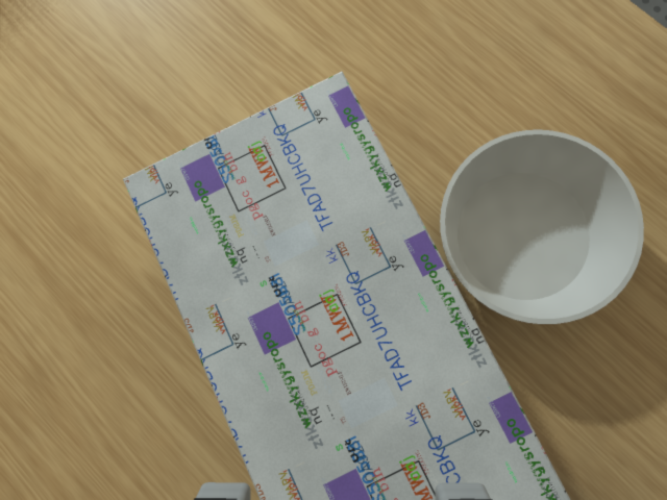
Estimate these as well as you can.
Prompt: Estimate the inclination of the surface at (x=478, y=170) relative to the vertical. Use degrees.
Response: 21°

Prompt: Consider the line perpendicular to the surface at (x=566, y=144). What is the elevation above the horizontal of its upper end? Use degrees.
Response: 14°

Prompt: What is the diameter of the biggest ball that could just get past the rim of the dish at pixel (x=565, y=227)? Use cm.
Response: 10 centimetres

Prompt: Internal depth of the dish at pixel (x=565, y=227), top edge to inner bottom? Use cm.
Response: 3 centimetres

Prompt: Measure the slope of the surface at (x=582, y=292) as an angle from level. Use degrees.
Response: 67°

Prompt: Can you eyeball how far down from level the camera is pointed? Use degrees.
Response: 80°

